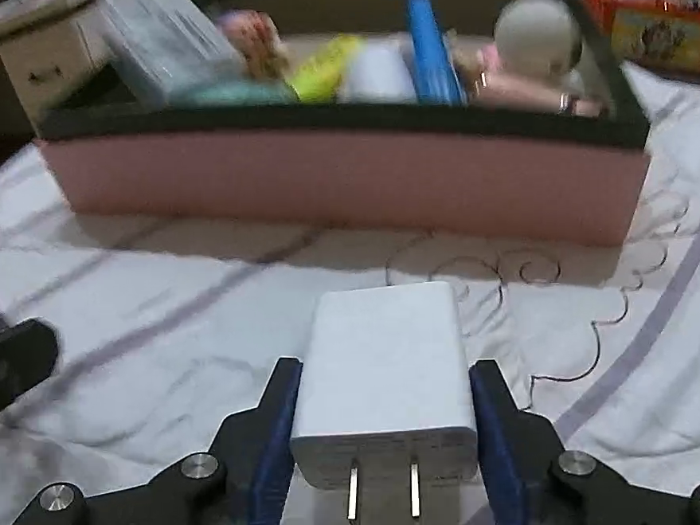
<question>Test: the white plug adapter width greater than 1.6cm?</question>
<answer>Yep</answer>
<question>Tell me how far into the scene the white plug adapter sits, measured from the camera.</question>
<answer>10.0cm</answer>
